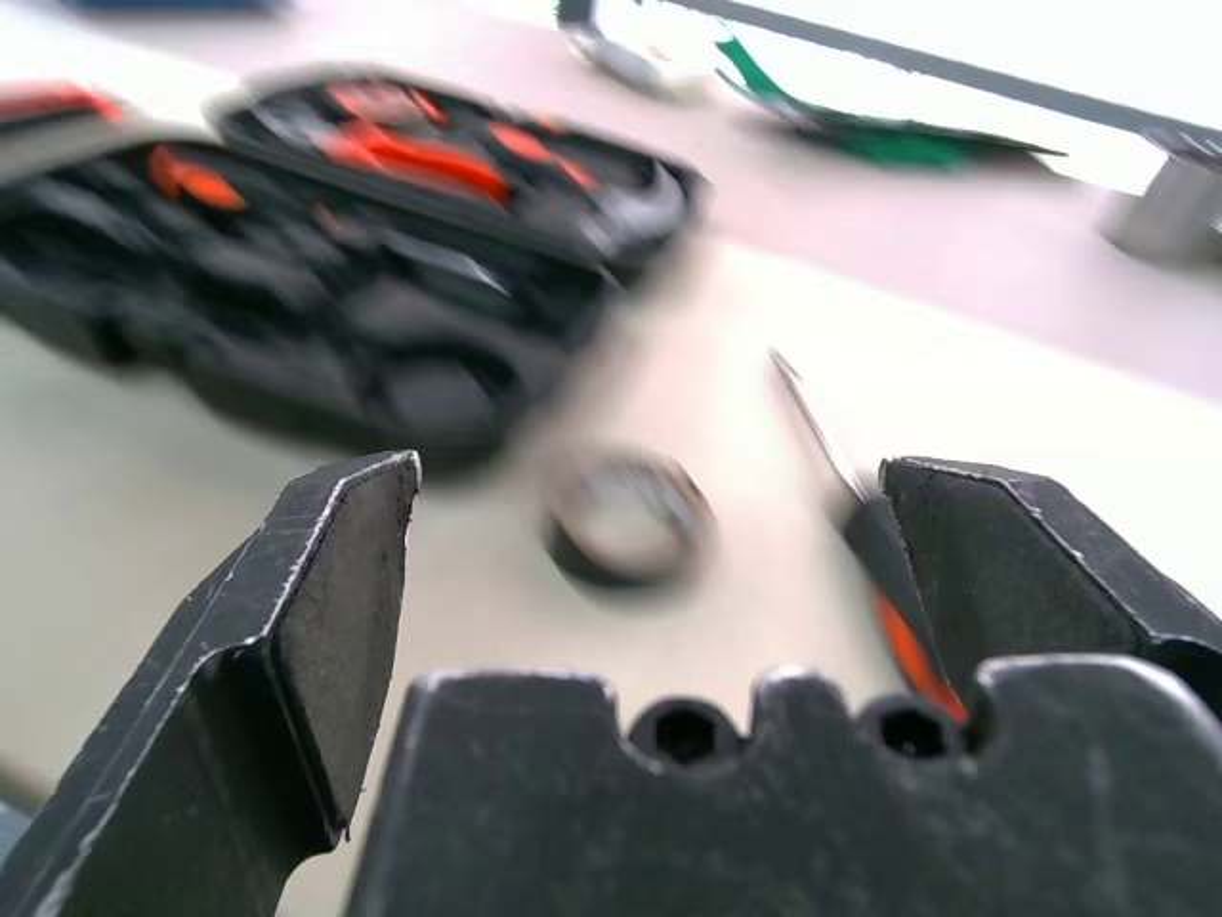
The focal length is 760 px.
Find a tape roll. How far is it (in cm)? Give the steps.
Pixel: (627, 516)
Endpoints: (548, 509), (710, 534)
Apparent span = √((710 - 548)² + (534 - 509)²) = 164 px
Real span ≈ 4.9 cm
Distance = focal length · real span / apparent span = 760 · 4.9 / 164 = 22.7 cm
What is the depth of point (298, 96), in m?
0.405
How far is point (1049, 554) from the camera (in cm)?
6.9
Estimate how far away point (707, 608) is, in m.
0.221
